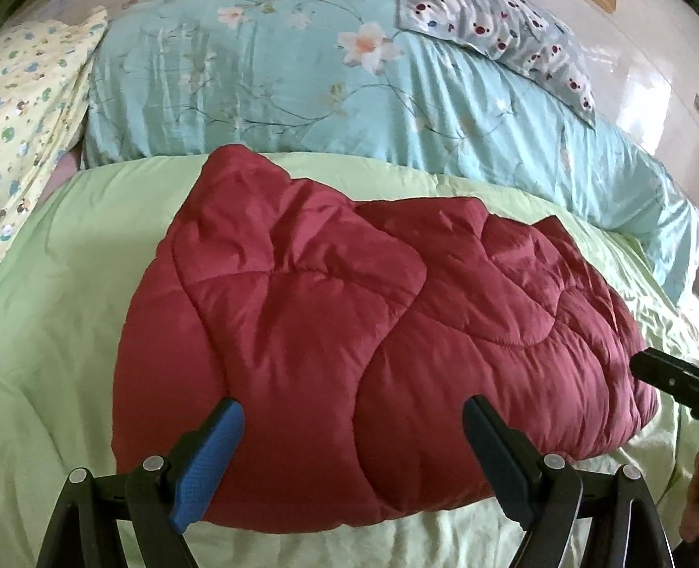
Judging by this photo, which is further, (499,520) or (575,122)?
(575,122)

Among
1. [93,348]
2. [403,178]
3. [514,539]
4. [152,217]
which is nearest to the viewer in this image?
[514,539]

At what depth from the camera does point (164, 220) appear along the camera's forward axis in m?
0.399

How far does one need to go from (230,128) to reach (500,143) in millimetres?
613

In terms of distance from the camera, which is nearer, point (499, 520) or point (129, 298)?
point (499, 520)

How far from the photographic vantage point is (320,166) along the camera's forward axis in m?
0.533

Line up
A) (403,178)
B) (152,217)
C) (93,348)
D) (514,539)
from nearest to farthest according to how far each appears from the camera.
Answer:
(514,539) → (93,348) → (152,217) → (403,178)

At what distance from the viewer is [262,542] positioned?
0.513 ft

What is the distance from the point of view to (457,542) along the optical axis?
17.1 cm

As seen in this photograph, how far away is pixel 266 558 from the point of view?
0.484ft

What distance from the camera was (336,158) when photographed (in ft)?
1.781

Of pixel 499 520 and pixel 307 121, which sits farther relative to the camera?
pixel 307 121

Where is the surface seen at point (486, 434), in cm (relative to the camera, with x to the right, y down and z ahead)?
(4.6, 4.9, 8.6)

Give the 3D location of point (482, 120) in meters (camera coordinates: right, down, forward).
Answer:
(0.308, -0.391, 0.602)

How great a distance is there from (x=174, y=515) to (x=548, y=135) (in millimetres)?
945

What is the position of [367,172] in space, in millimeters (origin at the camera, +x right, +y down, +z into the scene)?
(33, -206, 545)

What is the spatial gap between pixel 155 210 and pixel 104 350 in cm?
26.2

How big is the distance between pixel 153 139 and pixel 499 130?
79.5cm

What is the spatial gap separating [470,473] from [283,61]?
2.015 feet

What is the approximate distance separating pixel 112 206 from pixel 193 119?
0.233m

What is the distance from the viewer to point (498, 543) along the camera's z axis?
0.536ft

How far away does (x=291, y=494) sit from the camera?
0.414ft

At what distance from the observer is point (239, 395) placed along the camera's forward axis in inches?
5.71
